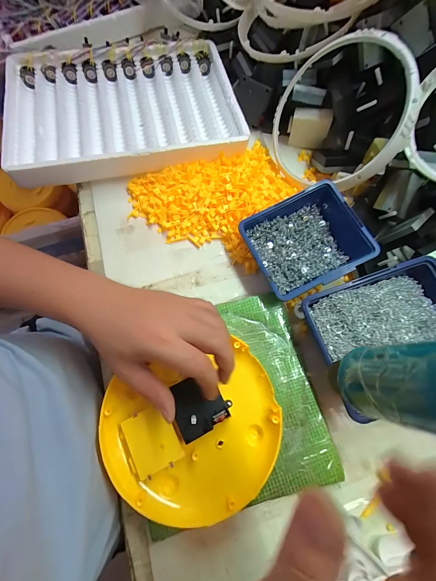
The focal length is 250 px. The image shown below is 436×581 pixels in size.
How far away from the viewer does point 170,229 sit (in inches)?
14.27

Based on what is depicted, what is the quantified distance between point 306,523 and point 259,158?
0.43 m

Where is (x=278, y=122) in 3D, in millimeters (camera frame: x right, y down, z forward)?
(92, -258, 389)

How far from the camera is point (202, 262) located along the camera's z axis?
0.36 meters

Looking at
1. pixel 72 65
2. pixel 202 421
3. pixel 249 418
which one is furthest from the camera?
pixel 72 65

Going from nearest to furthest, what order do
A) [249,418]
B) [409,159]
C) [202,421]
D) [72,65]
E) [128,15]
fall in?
[202,421] → [249,418] → [409,159] → [72,65] → [128,15]

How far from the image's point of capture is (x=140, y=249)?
358mm

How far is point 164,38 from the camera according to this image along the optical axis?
0.44 m

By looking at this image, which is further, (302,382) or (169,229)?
(169,229)

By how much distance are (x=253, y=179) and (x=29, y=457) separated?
41.0cm

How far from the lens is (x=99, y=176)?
14.32 inches

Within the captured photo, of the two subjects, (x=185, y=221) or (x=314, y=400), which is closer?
(x=314, y=400)

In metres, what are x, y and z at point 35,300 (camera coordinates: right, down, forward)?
(-0.178, 0.010, 0.240)

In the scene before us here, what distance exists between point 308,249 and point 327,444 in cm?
24.1

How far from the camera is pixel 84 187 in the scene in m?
0.38

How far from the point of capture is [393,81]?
0.35m

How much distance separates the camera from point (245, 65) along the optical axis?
43.2 centimetres

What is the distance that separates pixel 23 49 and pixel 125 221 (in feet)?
1.13

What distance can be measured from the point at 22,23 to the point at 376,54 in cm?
57.9

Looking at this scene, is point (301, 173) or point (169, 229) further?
point (301, 173)

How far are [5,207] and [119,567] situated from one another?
4.007ft

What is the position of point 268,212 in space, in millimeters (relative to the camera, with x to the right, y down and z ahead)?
(67, -103, 337)

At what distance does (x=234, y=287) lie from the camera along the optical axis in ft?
1.16
